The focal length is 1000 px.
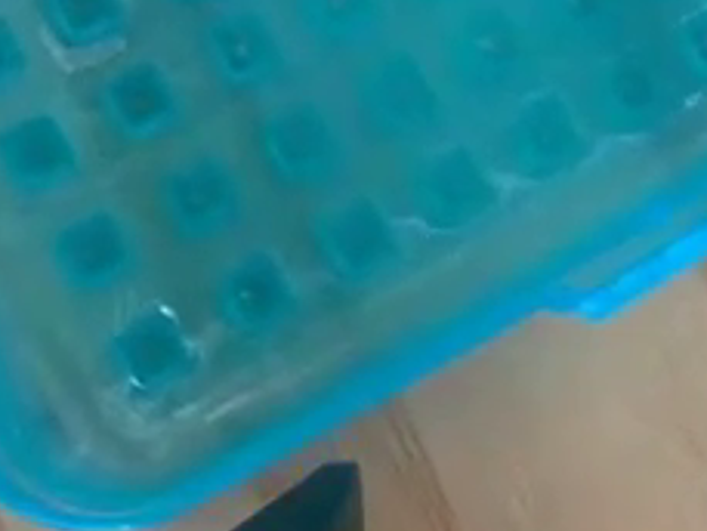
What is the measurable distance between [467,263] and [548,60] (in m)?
0.04

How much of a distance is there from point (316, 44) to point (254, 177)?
23mm

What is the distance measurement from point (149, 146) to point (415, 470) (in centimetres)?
6.2

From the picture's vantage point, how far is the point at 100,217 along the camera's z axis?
15.1cm

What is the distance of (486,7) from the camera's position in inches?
6.41

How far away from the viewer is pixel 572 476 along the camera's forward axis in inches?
5.84

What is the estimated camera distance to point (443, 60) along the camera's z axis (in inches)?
6.31

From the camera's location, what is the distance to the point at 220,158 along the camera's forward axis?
154 millimetres

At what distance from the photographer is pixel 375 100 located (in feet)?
0.52

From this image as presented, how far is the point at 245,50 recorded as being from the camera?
159mm

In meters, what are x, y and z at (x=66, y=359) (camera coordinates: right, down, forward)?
(-0.039, 0.013, 0.145)

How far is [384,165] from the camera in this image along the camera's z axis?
0.16 meters

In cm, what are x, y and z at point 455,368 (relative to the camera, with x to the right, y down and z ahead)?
(1.6, 1.6, 15.2)

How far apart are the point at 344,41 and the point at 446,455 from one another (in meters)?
0.07

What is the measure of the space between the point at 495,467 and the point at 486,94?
0.06m

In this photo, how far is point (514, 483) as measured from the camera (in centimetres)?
14.8

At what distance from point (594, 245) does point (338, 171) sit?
4.1 cm

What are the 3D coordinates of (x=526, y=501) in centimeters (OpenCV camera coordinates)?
(2.6, 3.5, 14.7)
